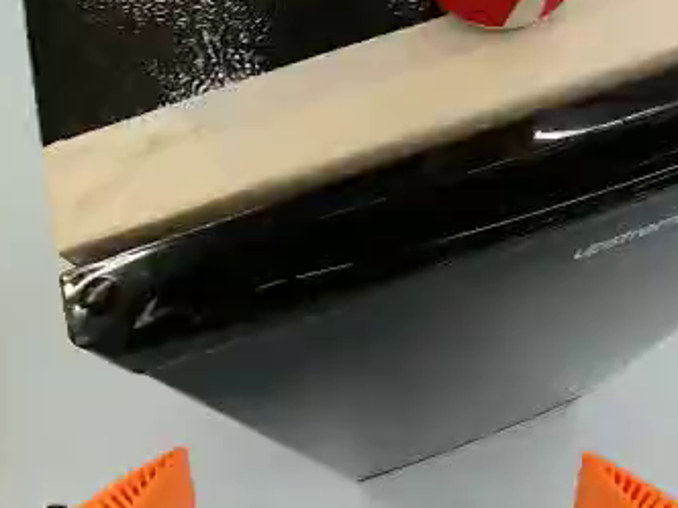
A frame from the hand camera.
Input: How far away from the viewer does the point at <9, 121> sit?
[a] 2547 millimeters
[b] 781 millimeters
[c] 1410 millimeters
[d] 4601 millimeters
Output: [c]
Input: How far away from the viewer does the point at <585, 270> sit?
[a] 67 millimeters
[b] 260 millimeters
[c] 132 millimeters
[d] 510 millimeters
Output: [b]
Input: How far away from the viewer does the point at <97, 245> sit?
[a] 112 millimeters
[b] 62 millimeters
[c] 367 millimeters
[d] 203 millimeters
Output: [d]
Input: How far away from the viewer does the point at <650, 62> sit?
[a] 331 millimeters
[b] 544 millimeters
[c] 201 millimeters
Output: [c]
Input: How far away from the viewer does the point at <9, 80> sit?
[a] 1485 millimeters
[b] 2458 millimeters
Output: [a]
